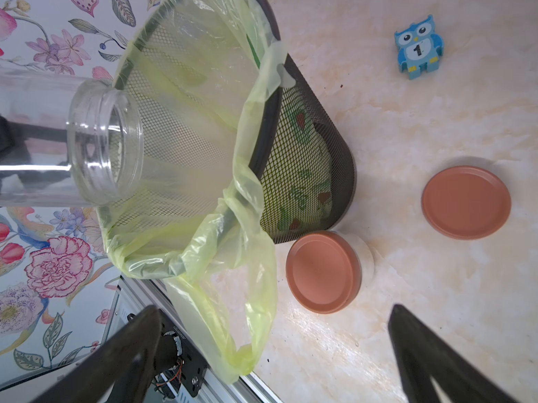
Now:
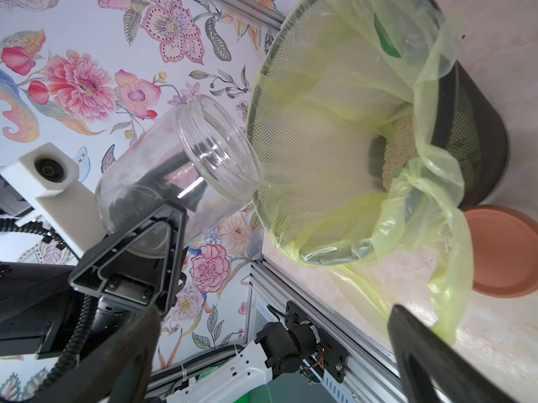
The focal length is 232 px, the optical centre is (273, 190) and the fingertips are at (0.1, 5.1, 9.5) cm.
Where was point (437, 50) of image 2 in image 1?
[266, 75]
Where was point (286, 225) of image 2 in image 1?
[131, 226]
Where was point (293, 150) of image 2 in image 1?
[169, 144]
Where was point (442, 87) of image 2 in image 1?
[265, 112]
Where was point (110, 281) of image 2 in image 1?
out of view
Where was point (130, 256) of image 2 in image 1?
out of view
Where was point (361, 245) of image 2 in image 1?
[177, 260]
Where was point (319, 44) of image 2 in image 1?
[202, 38]
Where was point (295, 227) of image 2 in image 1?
[141, 229]
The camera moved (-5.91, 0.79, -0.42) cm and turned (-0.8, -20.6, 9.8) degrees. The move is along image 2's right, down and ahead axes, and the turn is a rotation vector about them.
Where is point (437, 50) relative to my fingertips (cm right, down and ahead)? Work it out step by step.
Same point in image 1: (266, 75)
Lens distortion: small
With the camera's turn undone = (266, 75) rotated by (0.8, 20.6, -9.8) degrees = (331, 62)
Disparity in x = 331 - 437 = -106 px
Pixels from centre = 331 - 273 = 58 px
Depth = (focal length × move right - pixels from centre × move ahead) / disparity = (232 × (-5.91) - 58 × (-0.42)) / (-106) = (-1371.12 - (-24.36)) / (-106) = -1346.76 / (-106) = 12.7 cm
Right of the camera ≈ 9.0 cm
Down from the camera ≈ -7.2 cm
Offset = (right, down, depth) - fingertips = (9.0, -7.2, 12.7) - (0.1, 5.1, 9.5) = (8.9, -12.3, 3.2) cm
Would the fingertips close on that exact spot? no
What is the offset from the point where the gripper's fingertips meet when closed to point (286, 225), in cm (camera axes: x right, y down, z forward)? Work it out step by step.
Same point in image 1: (131, 226)
Lens distortion: small
With the camera's turn undone = (131, 226) rotated by (0.8, 20.6, -9.8) degrees = (235, 232)
Disparity in x = 235 - 286 = -51 px
Pixels from centre = 235 - 273 = -38 px
Depth = (focal length × move right - pixels from centre × move ahead) / disparity = (232 × (-5.91) - (-38) × (-0.42)) / (-51) = (-1371.12 - 15.96) / (-51) = -1387.08 / (-51) = 27.2 cm
Right of the camera ≈ 1.6 cm
Down from the camera ≈ 3.8 cm
Offset = (right, down, depth) - fingertips = (1.6, 3.8, 27.2) - (0.1, 5.1, 9.5) = (1.5, -1.3, 17.7) cm
Would the fingertips close on that exact spot? no
